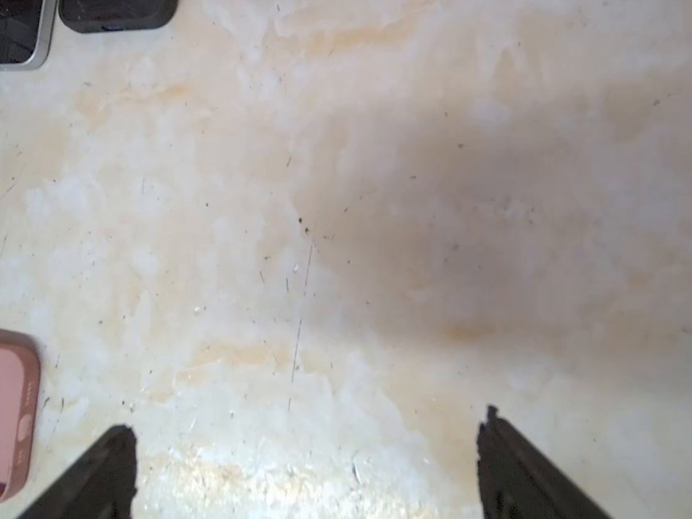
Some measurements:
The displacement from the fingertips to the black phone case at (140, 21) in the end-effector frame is 86 mm to the left, 78 mm up and 183 mm forward.
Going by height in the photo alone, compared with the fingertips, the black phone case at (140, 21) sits higher.
